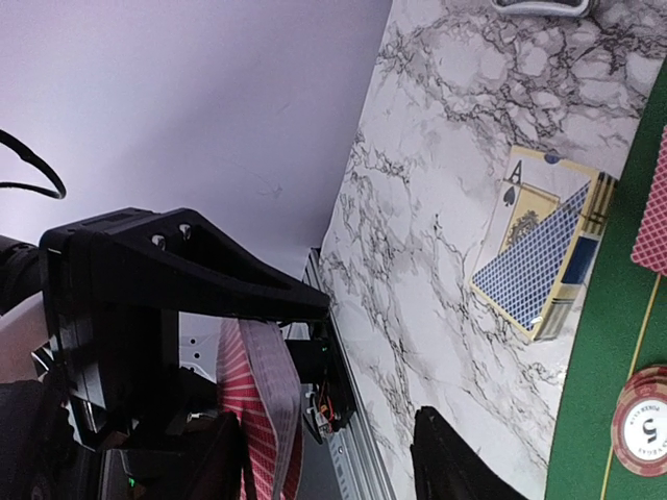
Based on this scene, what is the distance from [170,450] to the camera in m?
0.120

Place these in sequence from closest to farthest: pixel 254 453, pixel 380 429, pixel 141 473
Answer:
pixel 254 453 < pixel 141 473 < pixel 380 429

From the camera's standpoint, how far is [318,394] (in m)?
0.496

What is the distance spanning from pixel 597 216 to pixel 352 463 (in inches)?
14.96

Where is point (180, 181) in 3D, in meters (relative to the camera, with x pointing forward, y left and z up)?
(0.532, 0.228, 0.104)

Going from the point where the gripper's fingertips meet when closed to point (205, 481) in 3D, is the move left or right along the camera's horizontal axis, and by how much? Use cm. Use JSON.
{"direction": "left", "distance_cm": 2.6}

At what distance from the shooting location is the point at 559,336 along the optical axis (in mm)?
160

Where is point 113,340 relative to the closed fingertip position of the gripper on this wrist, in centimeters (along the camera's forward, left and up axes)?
(1.9, 7.8, 1.8)

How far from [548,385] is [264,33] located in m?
0.496

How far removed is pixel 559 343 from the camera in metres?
0.159

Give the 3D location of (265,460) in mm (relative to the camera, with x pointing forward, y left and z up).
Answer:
(81, 15, -55)

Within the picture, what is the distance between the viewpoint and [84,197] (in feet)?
1.664

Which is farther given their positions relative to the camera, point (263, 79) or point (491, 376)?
point (263, 79)

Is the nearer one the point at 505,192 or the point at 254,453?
the point at 254,453

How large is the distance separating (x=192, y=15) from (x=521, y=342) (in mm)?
512

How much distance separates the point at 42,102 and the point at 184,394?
0.525 metres

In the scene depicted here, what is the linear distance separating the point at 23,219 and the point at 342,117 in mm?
600

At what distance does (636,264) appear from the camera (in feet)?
0.393

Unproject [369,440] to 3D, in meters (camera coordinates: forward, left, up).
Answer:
(0.351, -0.049, -0.210)

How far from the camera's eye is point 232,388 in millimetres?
112

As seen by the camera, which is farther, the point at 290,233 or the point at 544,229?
the point at 290,233

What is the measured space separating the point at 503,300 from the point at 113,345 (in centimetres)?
19.0

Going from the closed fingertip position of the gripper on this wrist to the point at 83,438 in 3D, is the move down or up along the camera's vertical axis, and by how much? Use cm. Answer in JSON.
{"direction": "down", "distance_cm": 3.2}

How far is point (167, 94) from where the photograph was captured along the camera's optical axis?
0.448 m

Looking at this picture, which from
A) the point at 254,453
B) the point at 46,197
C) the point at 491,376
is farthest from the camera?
the point at 46,197

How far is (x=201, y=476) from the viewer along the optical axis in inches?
2.40

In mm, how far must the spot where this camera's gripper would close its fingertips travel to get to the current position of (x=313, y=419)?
475
